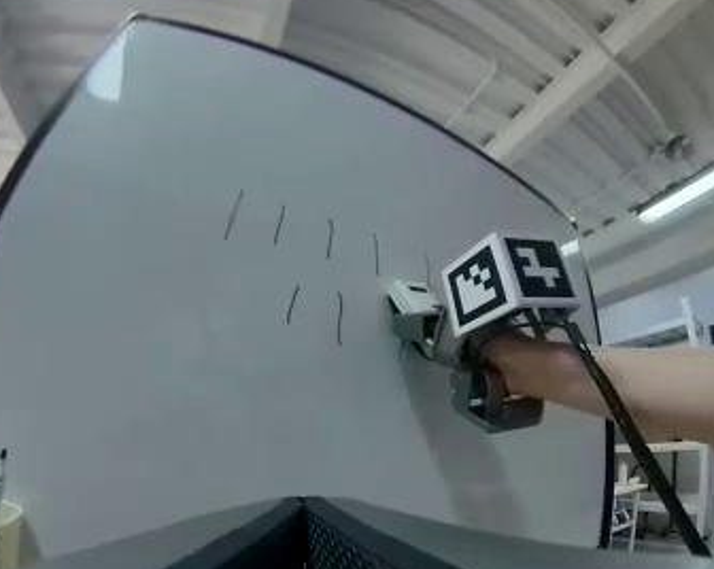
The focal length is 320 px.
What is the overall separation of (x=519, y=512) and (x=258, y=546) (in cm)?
55.7

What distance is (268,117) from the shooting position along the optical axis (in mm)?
459

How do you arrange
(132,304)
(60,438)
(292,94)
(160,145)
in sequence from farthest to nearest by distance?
(292,94) > (160,145) > (132,304) > (60,438)

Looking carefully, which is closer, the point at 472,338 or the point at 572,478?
the point at 472,338

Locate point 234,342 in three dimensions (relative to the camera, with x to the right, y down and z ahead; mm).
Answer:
(-126, 59, 310)

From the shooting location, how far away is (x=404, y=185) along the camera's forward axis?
1.796 feet

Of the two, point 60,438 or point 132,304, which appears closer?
point 60,438

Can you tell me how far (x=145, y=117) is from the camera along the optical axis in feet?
1.172

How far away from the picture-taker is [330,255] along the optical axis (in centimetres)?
41.4

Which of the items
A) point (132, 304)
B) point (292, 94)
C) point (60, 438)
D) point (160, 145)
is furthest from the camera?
point (292, 94)

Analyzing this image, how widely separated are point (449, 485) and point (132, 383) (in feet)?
1.331

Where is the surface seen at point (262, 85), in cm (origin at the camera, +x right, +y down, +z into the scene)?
(-14.2, -32.9, 48.1)

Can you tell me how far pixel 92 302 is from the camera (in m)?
0.251

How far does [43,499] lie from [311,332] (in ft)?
1.064

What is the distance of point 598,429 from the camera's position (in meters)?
0.639

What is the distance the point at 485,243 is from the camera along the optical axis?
24.5cm

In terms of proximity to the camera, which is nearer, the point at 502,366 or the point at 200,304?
the point at 502,366

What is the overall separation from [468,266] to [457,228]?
13.63 inches

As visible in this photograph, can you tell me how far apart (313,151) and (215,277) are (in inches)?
10.10

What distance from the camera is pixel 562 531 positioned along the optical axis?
0.471 m

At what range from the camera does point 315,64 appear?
562 millimetres

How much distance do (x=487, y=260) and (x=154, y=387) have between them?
1.017 ft

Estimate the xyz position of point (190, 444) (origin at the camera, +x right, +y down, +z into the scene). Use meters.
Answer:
(-0.155, 0.148, 0.249)
